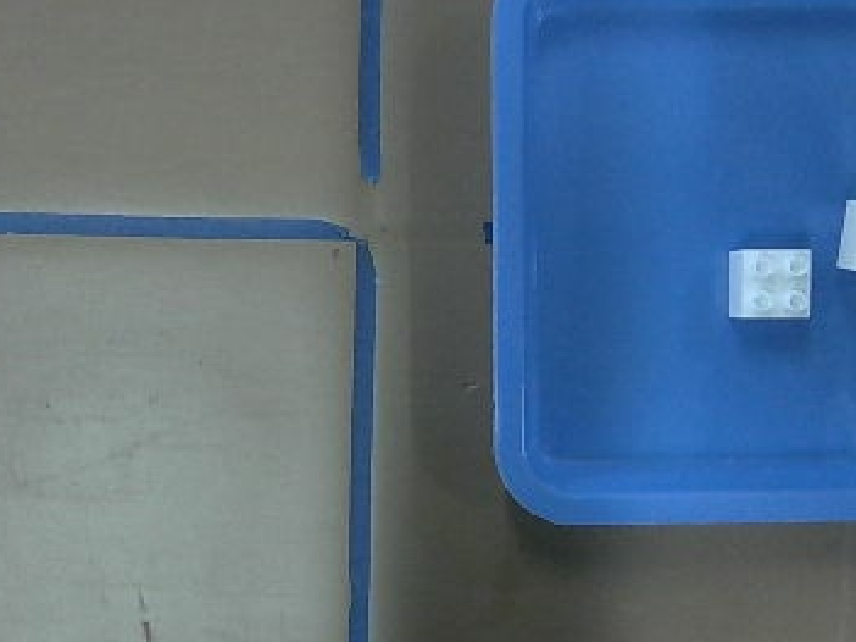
| the block located at <766, 279> width across | 37 mm. |
| the block located at <766, 279> distance from lens | 523 mm. |
